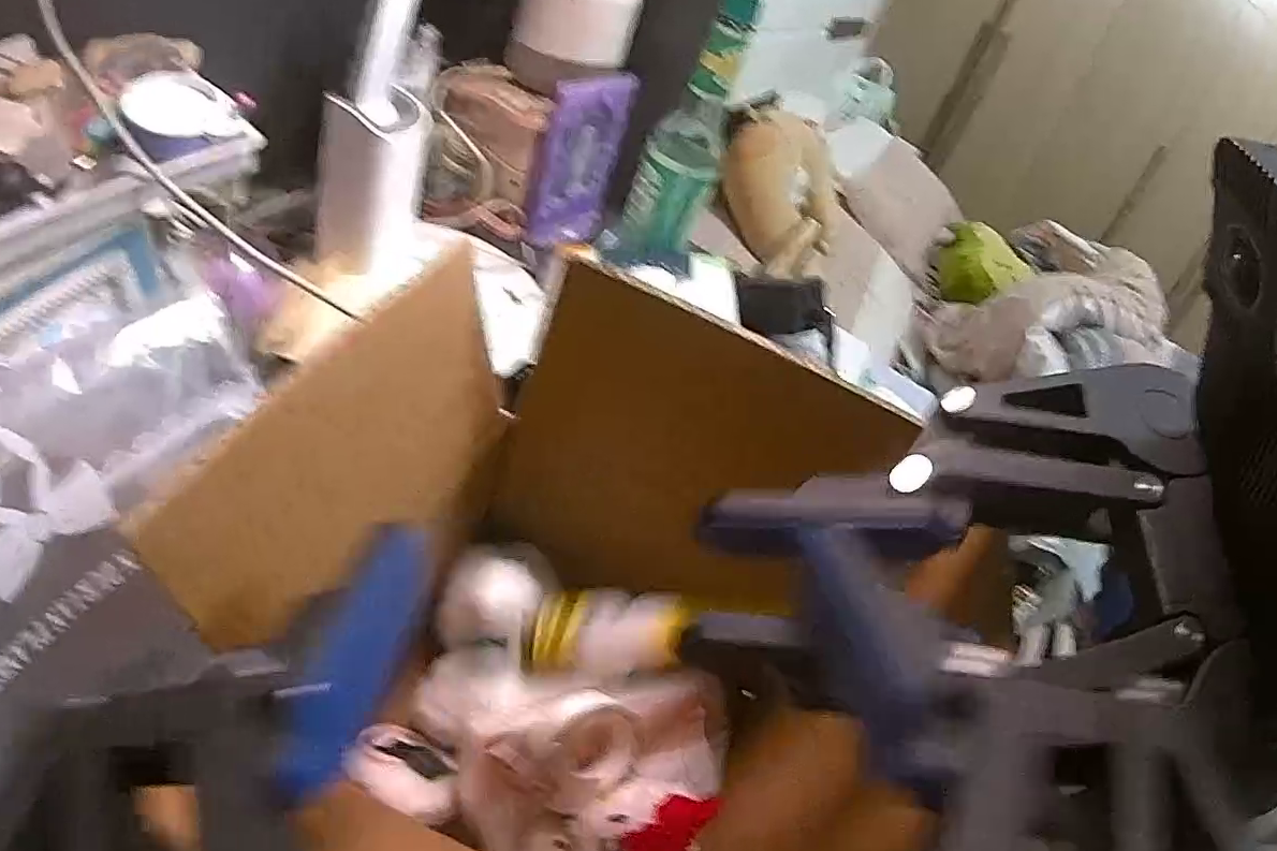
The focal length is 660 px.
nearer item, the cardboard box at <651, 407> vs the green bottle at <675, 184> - The cardboard box
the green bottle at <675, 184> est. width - 0.05 meters
